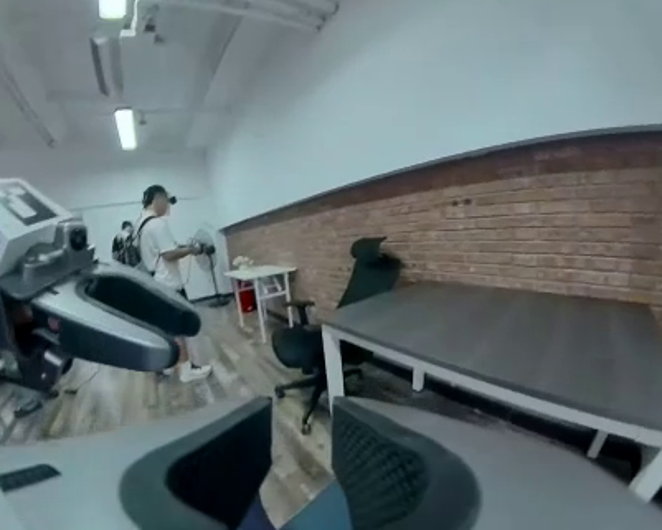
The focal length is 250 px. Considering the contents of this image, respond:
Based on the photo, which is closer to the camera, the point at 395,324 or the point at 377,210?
the point at 395,324

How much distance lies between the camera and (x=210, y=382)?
174.6 cm

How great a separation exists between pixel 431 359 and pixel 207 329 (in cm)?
307.8

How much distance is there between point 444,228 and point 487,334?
2.576 feet

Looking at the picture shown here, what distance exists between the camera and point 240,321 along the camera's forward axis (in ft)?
10.593

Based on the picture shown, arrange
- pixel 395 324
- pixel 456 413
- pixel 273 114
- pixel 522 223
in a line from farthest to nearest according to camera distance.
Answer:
pixel 273 114 → pixel 456 413 → pixel 522 223 → pixel 395 324

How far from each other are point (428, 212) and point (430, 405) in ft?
3.858

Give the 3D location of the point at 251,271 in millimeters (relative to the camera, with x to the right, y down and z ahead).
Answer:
(-908, 74, 2748)

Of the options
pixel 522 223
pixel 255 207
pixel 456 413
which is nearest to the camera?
pixel 522 223

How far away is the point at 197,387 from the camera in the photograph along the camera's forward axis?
166.2cm

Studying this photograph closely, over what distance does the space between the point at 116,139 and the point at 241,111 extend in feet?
9.239

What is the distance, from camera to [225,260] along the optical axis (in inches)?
187.55

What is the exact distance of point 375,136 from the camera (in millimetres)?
1431

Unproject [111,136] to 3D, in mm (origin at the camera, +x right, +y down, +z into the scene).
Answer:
(-3737, -2316, 3071)

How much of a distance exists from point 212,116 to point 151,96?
101.8 cm

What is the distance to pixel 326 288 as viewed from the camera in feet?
7.588

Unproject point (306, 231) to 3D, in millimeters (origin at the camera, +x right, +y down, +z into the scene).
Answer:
(-240, -325, 2409)

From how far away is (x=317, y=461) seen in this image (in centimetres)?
103.7

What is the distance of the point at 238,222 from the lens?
355.3 centimetres

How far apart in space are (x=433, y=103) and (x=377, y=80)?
428 millimetres

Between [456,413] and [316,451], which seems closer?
[316,451]

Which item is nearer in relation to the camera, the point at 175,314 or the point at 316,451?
the point at 175,314

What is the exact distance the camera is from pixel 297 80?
1875 mm
